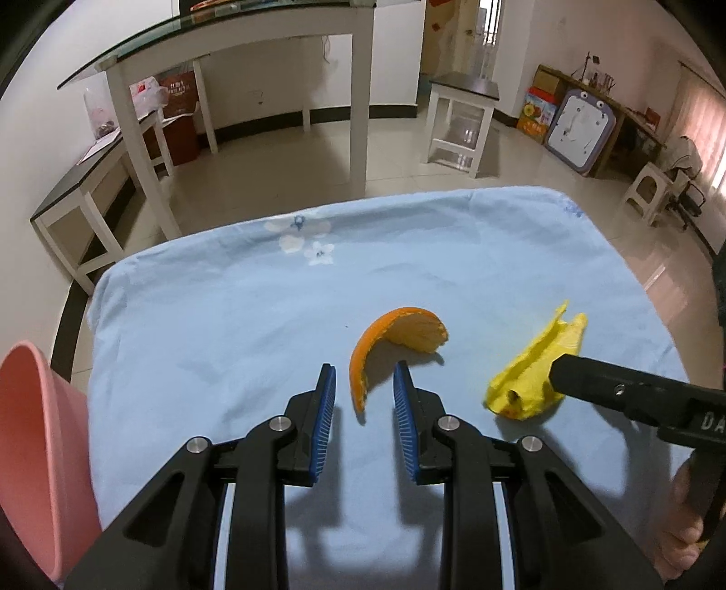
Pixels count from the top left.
Operator: What's the camera's distance to pixel <270, 207>? Roughly is fine. Tell me briefly.
Robot: Looking through the camera, pixel <270, 207> is about 1021 millimeters away.
Operator: What's the camera's distance to pixel <290, 377>? Roughly is fine. Tell me briefly.
Robot: The camera sees pixel <290, 377> at a depth of 140 millimeters.
Operator: Distance of pixel <217, 498> from the lens? Roughly is fine. Tell me briefly.
Robot: Pixel <217, 498> is at a depth of 56 millimeters.
Operator: does pixel <372, 118> sit closer to the lens than pixel <237, 293> does
Yes or no?
Robot: No
Operator: From the viewpoint of this shot, is pixel <257, 402> under 60 millimeters away? Yes or no?
Robot: No
